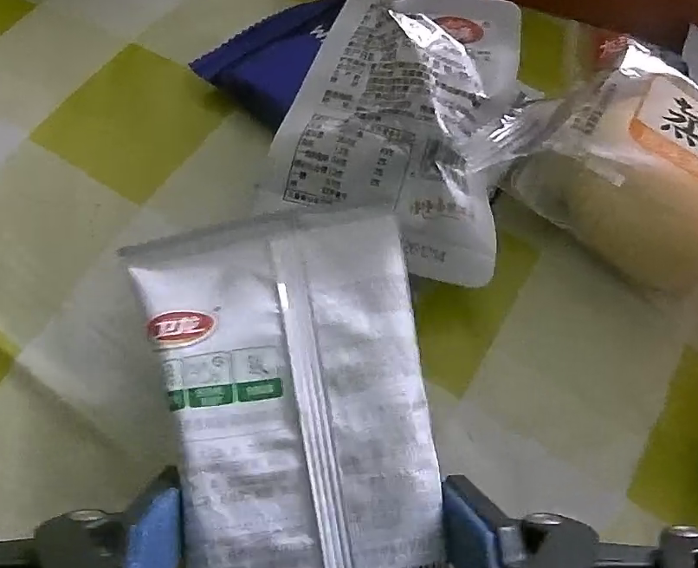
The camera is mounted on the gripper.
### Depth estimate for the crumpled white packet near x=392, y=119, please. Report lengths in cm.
About 16.4cm.

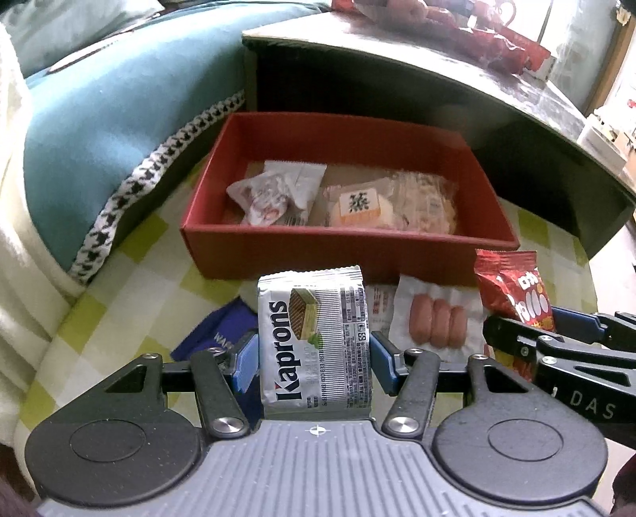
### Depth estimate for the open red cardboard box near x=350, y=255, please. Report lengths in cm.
About 22.7cm.

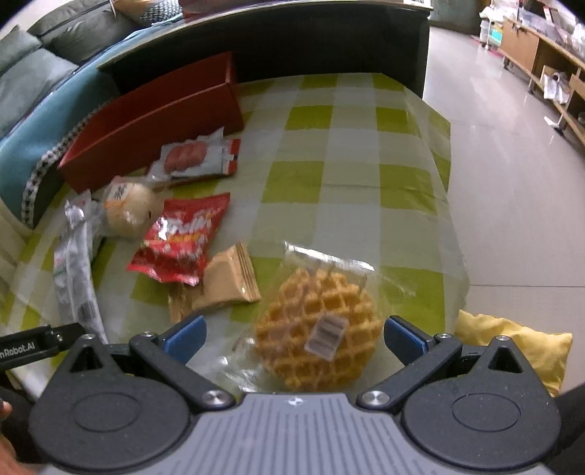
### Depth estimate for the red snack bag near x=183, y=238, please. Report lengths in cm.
About 22.0cm.

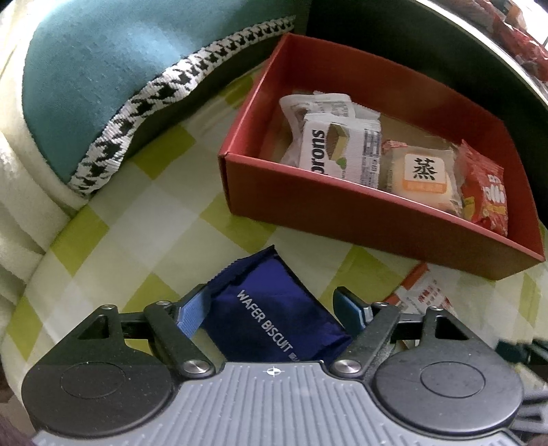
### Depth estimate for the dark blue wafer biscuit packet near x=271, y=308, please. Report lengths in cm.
About 16.0cm.

